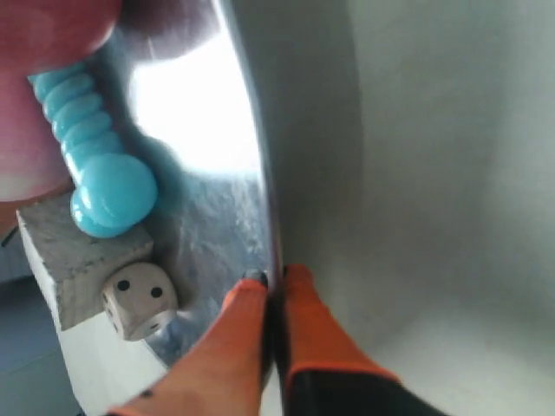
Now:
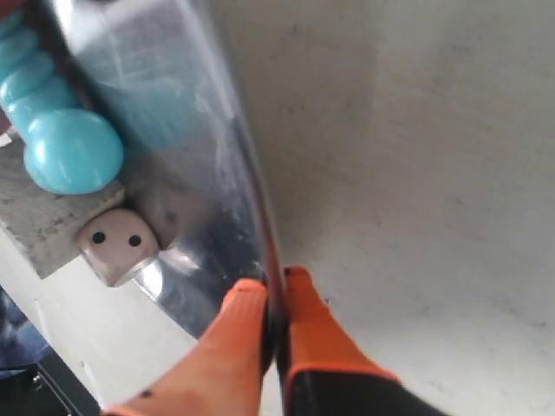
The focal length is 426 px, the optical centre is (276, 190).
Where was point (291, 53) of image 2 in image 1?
hidden
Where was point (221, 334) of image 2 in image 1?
on the gripper
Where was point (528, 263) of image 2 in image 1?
out of view
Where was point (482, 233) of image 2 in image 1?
out of view
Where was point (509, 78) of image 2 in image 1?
[397, 347]
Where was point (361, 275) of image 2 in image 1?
out of view
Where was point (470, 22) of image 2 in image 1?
[362, 304]
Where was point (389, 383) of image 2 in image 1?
on the gripper
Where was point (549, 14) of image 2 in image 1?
[402, 307]
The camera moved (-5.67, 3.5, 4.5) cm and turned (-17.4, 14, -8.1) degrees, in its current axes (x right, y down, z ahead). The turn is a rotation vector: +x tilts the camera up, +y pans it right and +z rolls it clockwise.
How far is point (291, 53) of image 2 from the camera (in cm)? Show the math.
Match in image 1: hidden, so can't triangulate
Depth by eye ≈ 14.3 cm
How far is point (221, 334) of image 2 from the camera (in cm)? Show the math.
Match in image 1: it moves with the camera, so can't triangulate
Depth by eye ≈ 8.2 cm
